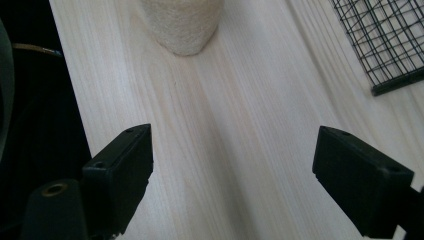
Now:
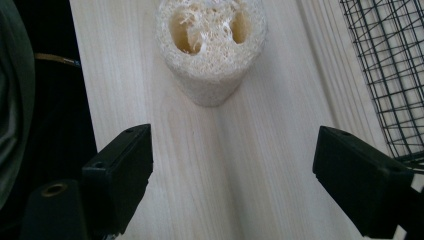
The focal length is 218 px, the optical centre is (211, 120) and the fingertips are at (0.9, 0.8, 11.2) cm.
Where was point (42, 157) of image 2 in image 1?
[26, 143]
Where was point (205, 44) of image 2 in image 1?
out of view
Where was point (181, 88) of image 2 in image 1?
[158, 39]
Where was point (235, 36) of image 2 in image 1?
out of view
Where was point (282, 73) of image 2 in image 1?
[257, 18]
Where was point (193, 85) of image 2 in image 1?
[167, 18]
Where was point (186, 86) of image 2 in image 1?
[161, 27]
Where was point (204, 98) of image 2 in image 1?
[181, 43]
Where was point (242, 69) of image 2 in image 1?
out of view
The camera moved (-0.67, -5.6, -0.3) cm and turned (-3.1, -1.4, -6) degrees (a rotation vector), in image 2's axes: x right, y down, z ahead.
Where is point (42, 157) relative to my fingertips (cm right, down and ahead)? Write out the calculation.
Match in image 1: (26, 143)
Lens distortion: small
Without the rotation = (26, 143) rotated by (3.1, 1.4, 6) degrees = (35, 112)
Parallax in y = 112 − 157 = -45 px
Pixels from centre = 112 − 120 = -8 px
Depth = (focal length × move down − pixels from centre × move ahead) / parallax = (218 × (-5.6) − (-8) × (-0.3)) / (-45) = (-1220.8 − 2.4) / (-45) = -1223.2 / (-45) = 27.2 cm
Right of the camera ≈ -21.3 cm
Down from the camera ≈ 4.6 cm
From the fingertips = (right, down, depth) − fingertips = (-21.3, 4.6, 27.2) − (0.9, 0.8, 11.2) = (-22.2, 3.8, 16.0) cm
Between the fingers? no
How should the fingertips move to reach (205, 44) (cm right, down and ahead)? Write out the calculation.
Match in image 1: out of view, so can't triangulate
Depth ≈ 11.5 cm
Right of the camera = (x − centre x) × depth / focal length = (205 − 211) × 11.5 / 218 = -0.3 cm
Down from the camera = (y − centre y) × depth / focal length = (44 − 120) × 11.5 / 218 = -4.0 cm
From the fingertips = (right, down, depth) − fingertips = (-0.3, -4.0, 11.5) − (0.9, 0.8, 11.2) = (-1.2, -4.8, 0.3) cm
Between the fingers? no
